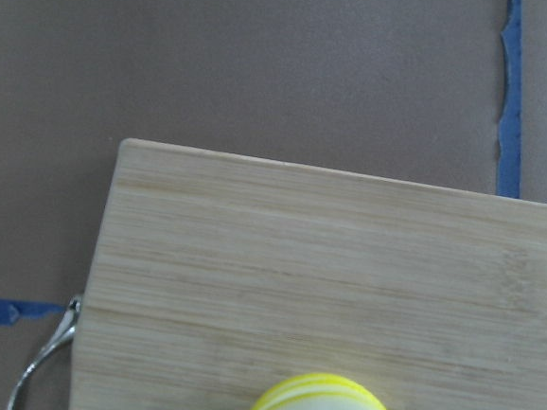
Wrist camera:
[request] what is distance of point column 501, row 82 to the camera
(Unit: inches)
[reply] 7.7 in
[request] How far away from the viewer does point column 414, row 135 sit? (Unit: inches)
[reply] 7.5 in
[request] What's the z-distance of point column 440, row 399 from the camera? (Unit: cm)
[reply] 15.2 cm
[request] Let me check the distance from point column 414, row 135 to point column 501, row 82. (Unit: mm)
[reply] 48 mm
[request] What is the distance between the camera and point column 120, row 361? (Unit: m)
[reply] 0.152 m
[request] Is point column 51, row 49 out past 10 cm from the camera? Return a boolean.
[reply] true
